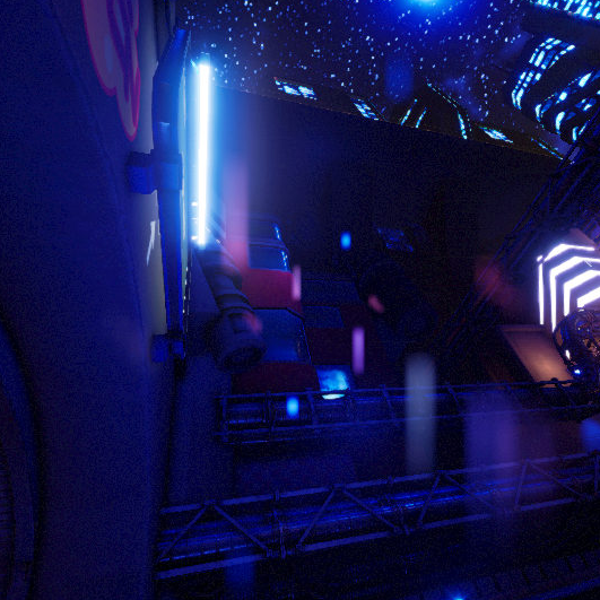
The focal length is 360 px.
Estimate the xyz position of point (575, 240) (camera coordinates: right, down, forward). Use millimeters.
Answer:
(35452, -7676, 44370)

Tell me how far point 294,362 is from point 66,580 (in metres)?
17.5

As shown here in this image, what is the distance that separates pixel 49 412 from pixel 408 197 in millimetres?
77243

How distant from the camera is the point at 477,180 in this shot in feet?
249

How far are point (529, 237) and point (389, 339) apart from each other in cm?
2934

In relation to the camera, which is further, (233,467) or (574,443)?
(574,443)

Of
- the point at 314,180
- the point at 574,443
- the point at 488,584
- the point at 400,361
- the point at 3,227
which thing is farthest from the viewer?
the point at 314,180

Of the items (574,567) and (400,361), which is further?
(400,361)

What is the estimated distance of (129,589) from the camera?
375 inches

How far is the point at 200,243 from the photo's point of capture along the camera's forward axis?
14.7 m

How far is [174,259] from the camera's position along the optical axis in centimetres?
854

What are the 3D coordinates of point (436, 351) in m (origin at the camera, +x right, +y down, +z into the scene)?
(13.77, 5.22, 35.18)

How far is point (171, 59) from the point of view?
764 cm

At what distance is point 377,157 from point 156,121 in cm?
6981

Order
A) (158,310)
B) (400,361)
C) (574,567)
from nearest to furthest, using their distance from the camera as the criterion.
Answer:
1. (158,310)
2. (574,567)
3. (400,361)

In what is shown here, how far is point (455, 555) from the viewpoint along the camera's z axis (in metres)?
14.9

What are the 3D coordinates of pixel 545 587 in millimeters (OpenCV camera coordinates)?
(10554, 12329, 14455)

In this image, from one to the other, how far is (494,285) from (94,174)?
2980 centimetres

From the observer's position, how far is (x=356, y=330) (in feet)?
133

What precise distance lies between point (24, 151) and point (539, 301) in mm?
52108

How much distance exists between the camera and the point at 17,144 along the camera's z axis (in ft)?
16.5

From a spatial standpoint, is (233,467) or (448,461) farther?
(448,461)

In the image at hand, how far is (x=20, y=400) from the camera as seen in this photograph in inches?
336
